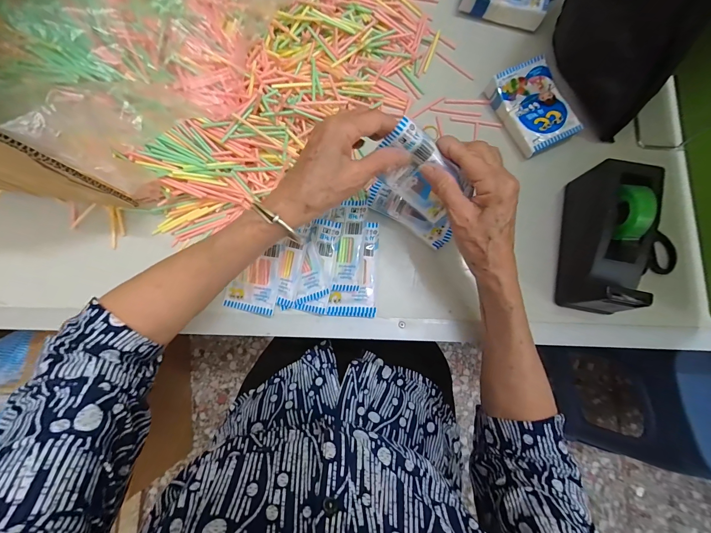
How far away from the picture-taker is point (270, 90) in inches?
14.83

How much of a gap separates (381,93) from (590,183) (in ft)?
0.862

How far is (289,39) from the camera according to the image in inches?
15.48

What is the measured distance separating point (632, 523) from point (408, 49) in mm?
1356

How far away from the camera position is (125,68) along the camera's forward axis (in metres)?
0.337

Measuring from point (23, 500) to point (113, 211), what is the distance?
0.309 meters

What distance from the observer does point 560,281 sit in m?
0.362

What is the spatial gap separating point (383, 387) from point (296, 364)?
0.123 metres

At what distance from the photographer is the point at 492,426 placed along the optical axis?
12.70 inches

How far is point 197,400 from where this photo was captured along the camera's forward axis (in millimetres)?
964

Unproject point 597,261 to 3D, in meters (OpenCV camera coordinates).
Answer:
(0.245, -0.005, 0.323)

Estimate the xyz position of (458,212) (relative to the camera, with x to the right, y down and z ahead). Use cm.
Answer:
(8.9, -4.7, 27.6)

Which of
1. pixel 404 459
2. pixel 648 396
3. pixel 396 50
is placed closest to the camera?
pixel 404 459

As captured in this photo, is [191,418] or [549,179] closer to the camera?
[549,179]

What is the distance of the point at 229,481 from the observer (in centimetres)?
24.9

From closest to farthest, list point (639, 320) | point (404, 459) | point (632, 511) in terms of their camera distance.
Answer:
1. point (404, 459)
2. point (639, 320)
3. point (632, 511)

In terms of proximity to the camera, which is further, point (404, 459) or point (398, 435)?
point (398, 435)

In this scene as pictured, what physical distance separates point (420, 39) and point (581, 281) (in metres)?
0.359

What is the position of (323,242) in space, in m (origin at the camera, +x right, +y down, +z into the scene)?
(-0.036, -0.028, 0.367)

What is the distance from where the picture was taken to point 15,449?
185 millimetres

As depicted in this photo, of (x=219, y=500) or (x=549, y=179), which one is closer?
(x=219, y=500)

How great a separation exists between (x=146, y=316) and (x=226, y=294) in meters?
0.119

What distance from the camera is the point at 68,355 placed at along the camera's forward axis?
23.8cm
